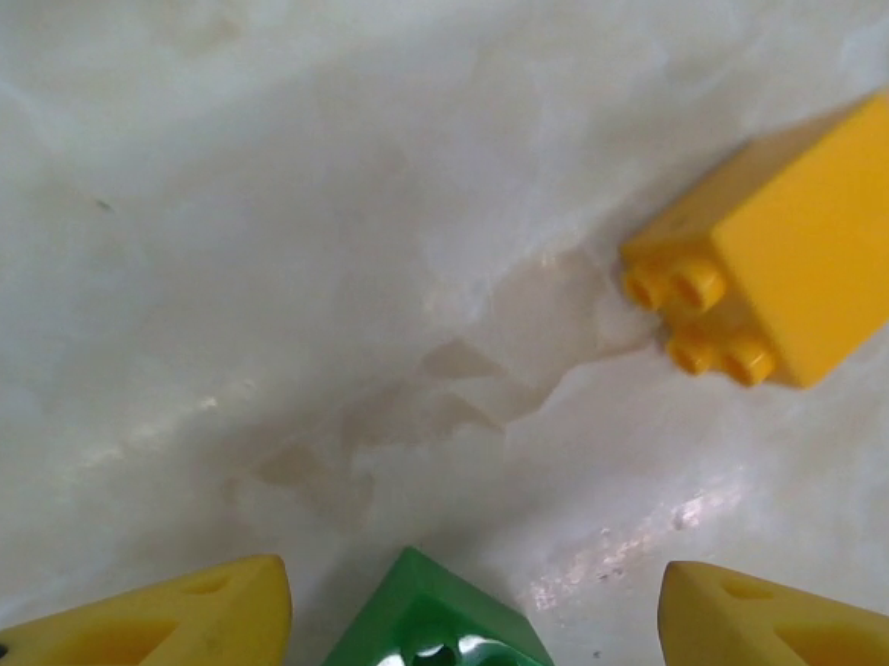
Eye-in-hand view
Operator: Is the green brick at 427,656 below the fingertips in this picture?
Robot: Yes.
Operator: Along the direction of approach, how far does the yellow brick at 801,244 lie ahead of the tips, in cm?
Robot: Around 2.3 centimeters.
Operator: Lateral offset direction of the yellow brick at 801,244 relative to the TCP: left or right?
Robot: Right.
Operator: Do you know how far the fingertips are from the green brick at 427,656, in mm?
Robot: Around 17 millimeters.
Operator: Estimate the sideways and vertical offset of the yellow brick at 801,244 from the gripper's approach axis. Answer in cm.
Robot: 5.1 centimeters to the right / 4.9 centimeters up.
